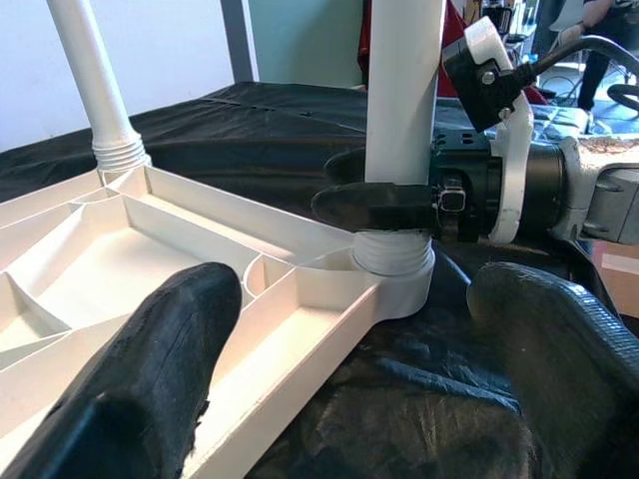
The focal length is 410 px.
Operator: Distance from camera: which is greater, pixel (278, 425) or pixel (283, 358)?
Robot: pixel (283, 358)
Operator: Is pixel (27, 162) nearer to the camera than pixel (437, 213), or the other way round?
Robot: pixel (437, 213)
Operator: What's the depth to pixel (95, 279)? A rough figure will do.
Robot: about 293 millimetres
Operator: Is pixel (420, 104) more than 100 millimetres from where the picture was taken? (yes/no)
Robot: yes
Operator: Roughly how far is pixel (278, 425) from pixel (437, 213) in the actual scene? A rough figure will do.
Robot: about 129 millimetres
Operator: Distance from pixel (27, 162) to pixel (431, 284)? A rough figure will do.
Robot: about 524 millimetres
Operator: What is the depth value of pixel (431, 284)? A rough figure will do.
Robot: about 277 millimetres
